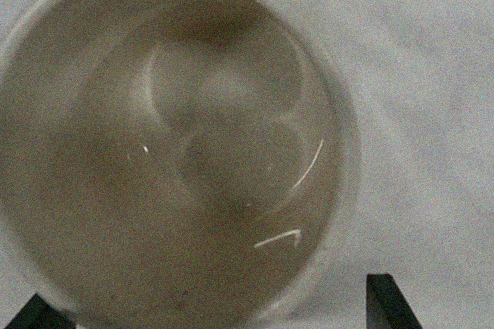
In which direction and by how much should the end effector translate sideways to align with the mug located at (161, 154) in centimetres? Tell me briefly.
Best guess: 2.2cm left.
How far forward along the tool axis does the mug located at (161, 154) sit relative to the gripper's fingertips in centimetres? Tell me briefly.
2.1cm more.
